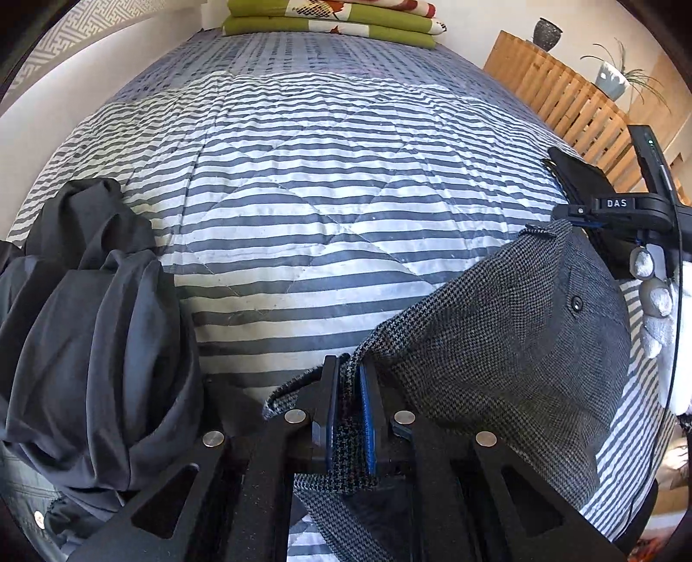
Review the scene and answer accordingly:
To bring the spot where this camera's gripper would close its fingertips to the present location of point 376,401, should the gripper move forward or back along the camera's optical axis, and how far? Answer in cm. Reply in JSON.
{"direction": "back", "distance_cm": 4.8}

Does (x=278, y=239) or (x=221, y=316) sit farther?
(x=278, y=239)

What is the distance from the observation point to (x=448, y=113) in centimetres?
35.6

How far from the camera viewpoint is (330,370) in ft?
0.34

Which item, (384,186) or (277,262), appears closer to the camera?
(277,262)

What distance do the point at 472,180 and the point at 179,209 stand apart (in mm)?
323

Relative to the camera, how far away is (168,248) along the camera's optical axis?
0.18 meters

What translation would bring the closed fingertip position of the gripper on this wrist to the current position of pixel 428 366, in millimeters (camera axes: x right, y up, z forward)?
(48, -7, 17)

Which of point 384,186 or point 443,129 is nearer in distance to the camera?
point 384,186

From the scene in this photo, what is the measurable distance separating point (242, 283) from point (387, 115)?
1.018 feet

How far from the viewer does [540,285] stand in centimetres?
18.8

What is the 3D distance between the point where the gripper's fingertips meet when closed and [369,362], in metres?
0.02

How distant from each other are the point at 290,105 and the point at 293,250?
0.25m

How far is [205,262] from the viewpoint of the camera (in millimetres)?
182

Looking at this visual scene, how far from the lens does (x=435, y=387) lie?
0.15 metres

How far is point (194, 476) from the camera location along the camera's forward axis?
0.163 ft

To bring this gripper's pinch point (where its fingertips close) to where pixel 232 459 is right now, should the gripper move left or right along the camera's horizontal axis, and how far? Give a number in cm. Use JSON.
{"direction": "left", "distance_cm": 3.2}

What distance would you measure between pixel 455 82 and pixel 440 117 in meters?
0.35

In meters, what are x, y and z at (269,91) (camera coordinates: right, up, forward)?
(-0.121, 0.314, 0.309)

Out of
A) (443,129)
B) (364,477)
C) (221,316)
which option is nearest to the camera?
(364,477)

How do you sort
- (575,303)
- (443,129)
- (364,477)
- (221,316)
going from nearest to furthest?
(364,477), (221,316), (575,303), (443,129)

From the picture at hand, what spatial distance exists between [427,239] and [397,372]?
0.14 meters

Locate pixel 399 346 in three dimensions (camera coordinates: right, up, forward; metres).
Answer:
(0.026, -0.026, 0.133)

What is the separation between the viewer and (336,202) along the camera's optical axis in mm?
229

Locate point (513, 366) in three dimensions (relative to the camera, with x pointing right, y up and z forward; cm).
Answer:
(12.7, -5.5, 17.2)

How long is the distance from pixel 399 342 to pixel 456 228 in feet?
0.53

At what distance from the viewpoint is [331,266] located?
0.666 feet
